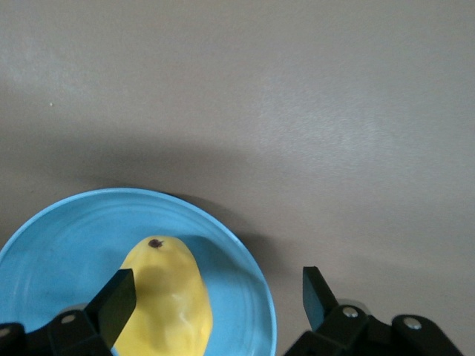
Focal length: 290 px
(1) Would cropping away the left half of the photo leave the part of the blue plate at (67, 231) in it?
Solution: no
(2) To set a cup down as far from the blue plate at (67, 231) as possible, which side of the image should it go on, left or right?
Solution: right
